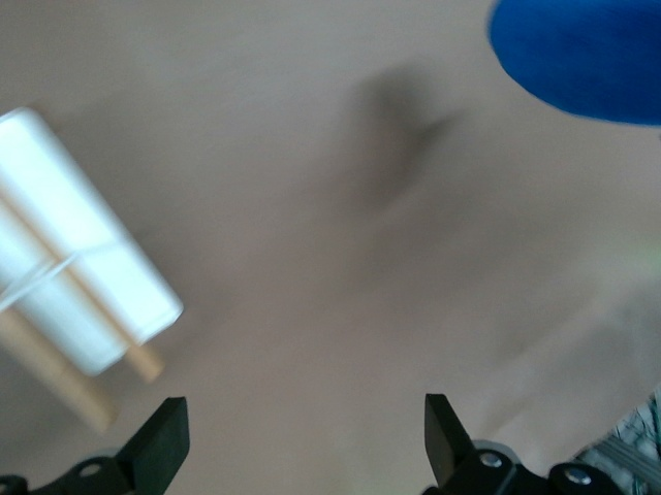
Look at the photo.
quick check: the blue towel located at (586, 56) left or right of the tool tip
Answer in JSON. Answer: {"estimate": "right"}
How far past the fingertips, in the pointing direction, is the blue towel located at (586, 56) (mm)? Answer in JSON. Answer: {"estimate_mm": 158}
